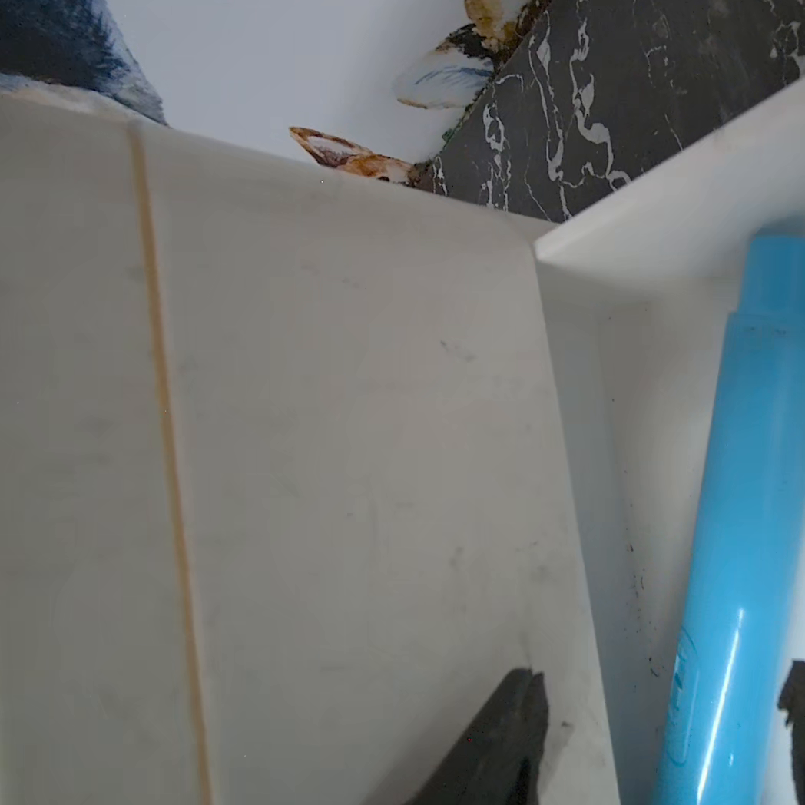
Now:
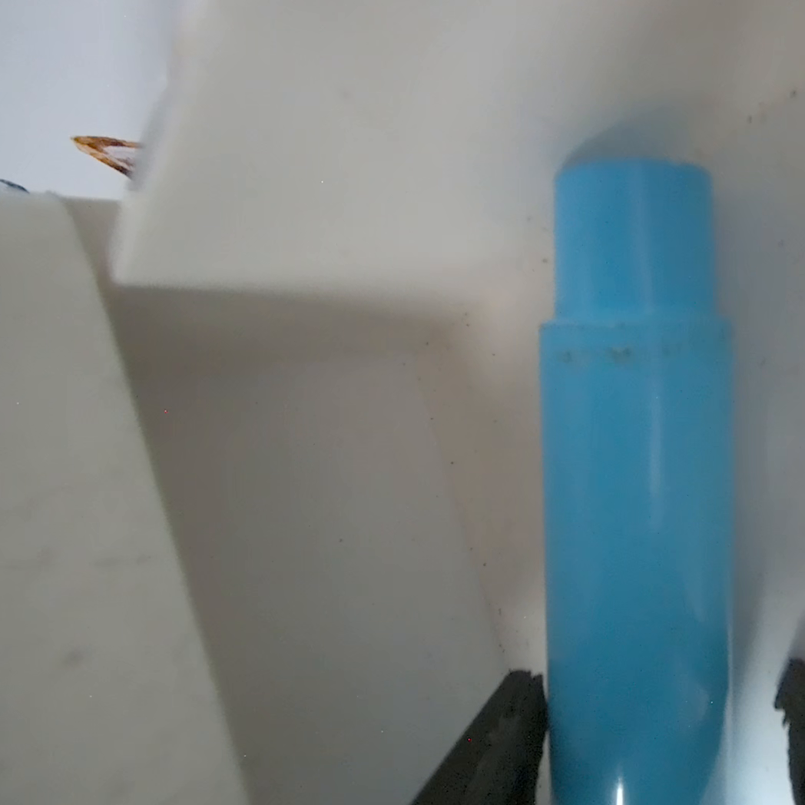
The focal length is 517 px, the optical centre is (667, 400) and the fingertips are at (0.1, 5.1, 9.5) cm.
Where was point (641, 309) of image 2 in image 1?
[787, 312]
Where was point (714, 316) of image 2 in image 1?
out of view
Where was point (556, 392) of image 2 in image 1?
[733, 352]
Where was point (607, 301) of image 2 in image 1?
[769, 305]
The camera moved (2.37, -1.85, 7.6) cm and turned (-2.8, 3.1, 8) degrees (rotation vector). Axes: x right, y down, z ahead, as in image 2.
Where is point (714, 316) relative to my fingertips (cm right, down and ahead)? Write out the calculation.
In image 1: out of view, so can't triangulate
Estimated depth: about 8.1 cm
Right of the camera = (x - centre x) * depth / focal length = (714 - 667) * 8.1 / 517 = 0.7 cm
Down from the camera = (y - centre y) * depth / focal length = (316 - 400) * 8.1 / 517 = -1.3 cm
From the fingertips = (right, down, depth) - fingertips = (0.7, -1.3, 8.1) - (0.1, 5.1, 9.5) = (0.6, -6.4, -1.4) cm
Between the fingers? no
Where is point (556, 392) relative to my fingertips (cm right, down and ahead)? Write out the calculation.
In image 1: (733, 352)
Lens distortion: small
Without the rotation = (733, 352) rotated by (2.8, -3.1, -8) degrees = (696, 320)
Parallax in x = 696 - 556 = 140 px
Pixels from centre = 696 - 667 = 29 px
Depth = (focal length * move right - pixels from centre * move ahead) / parallax = (517 * 2.37 - 29 * 7.6) / 140 = (1225.29 - 220.4) / 140 = 1004.89 / 140 = 7.2 cm
Right of the camera = (x - centre x) * depth / focal length = (556 - 667) * 7.2 / 517 = -1.5 cm
Down from the camera = (y - centre y) * depth / focal length = (392 - 400) * 7.2 / 517 = -0.1 cm
From the fingertips = (right, down, depth) - fingertips = (-1.5, -0.1, 7.2) - (0.1, 5.1, 9.5) = (-1.6, -5.2, -2.3) cm
Between the fingers? no
